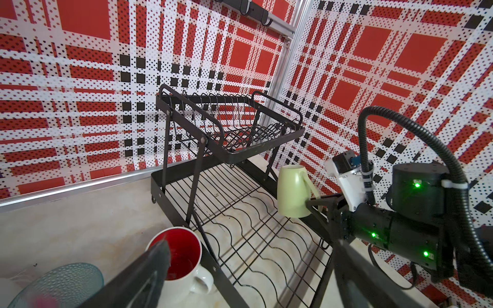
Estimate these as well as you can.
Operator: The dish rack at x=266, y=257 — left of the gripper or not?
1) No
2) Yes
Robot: 1
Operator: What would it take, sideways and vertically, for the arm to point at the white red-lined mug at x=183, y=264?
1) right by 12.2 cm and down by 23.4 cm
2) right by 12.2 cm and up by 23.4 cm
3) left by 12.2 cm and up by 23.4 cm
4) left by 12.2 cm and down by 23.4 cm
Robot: 4
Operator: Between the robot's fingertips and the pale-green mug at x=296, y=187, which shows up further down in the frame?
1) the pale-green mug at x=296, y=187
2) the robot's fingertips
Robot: 2
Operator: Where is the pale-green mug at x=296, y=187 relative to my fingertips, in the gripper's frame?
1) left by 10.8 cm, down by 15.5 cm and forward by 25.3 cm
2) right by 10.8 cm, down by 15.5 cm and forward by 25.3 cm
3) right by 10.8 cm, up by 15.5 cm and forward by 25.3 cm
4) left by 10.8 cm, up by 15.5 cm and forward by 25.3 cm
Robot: 2
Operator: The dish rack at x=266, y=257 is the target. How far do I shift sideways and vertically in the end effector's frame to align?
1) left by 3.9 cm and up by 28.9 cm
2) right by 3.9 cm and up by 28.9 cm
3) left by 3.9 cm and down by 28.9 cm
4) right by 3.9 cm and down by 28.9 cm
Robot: 4
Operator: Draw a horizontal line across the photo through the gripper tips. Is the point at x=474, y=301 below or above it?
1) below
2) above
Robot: 1
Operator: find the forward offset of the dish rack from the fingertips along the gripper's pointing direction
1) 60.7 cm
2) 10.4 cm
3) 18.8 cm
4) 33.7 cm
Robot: 3
